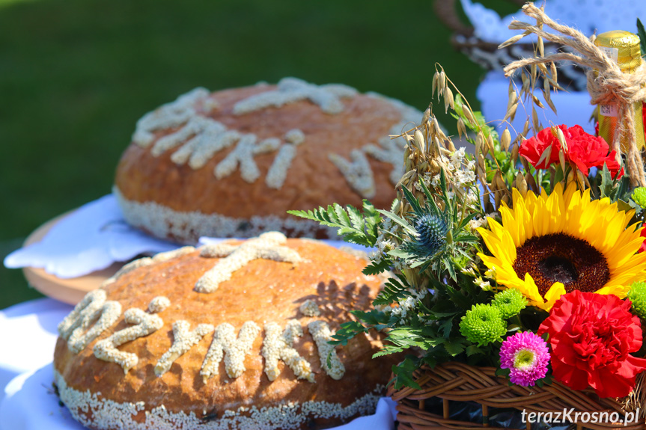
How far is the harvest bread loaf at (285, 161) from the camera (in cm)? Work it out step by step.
Endpoints: (117, 166), (402, 155)
True size ≈ 36.1 cm
Apparent size = √((402 − 117)² + (166 − 155)²) = 285 px
Focal length ≈ 1920 px
Distance = focal length × true size ÷ apparent size = 1920 × 36.1 ÷ 285 = 243.2 cm
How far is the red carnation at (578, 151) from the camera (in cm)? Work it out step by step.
Endpoints: (519, 150), (619, 164)
True size ≈ 8.4 cm
Apparent size = √((619 − 519)² + (164 − 150)²) = 101 px
Distance = focal length × true size ÷ apparent size = 1920 × 8.4 ÷ 101 = 159.7 cm
